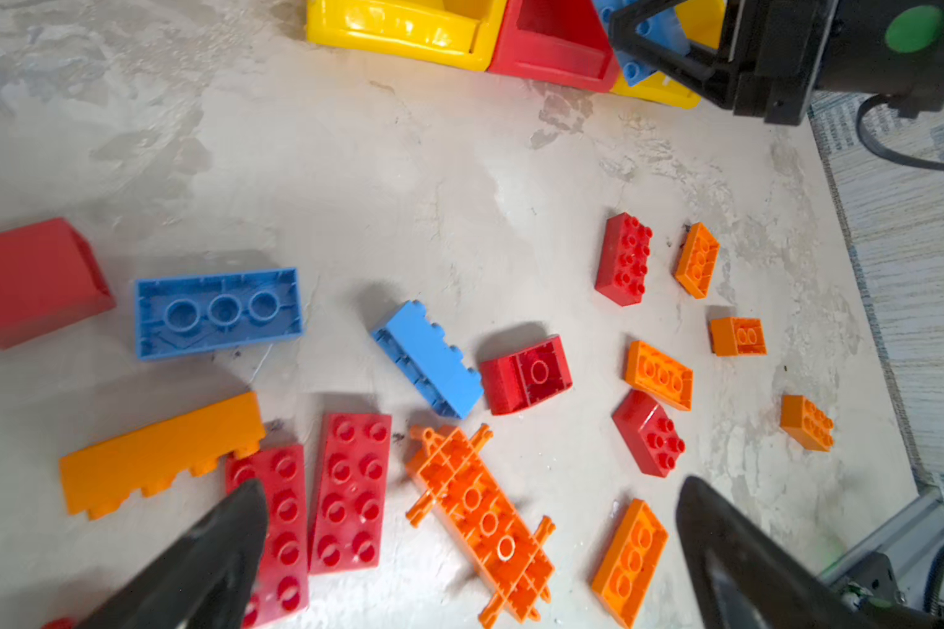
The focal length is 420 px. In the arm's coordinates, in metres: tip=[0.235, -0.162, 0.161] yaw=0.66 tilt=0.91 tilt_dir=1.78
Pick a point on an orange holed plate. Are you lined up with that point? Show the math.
Orange holed plate: pixel (482, 516)
Going straight down, the gripper lands at: (347, 449)
Offset right in the image ≈ 0.072 m
Offset up in the image ≈ -0.034 m
Image right, in the arm's axes = (cos(yaw), sin(yaw)) = (cos(0.66), sin(0.66)) = (0.790, 0.613)
Image up, in the arm's axes = (-sin(yaw), cos(yaw)) = (-0.613, 0.790)
Move = offset right × image right + offset up × image up = 0.072 × (0.790, 0.613) + (-0.034) × (-0.613, 0.790) = (0.078, 0.017) m
New position = tip + move = (0.235, -0.162) + (0.078, 0.017) = (0.313, -0.145) m
Length of the move = √(0.078² + 0.017²) = 0.080 m
Lined up (within 0.02 m)? 0.080 ≥ 0.02, so no
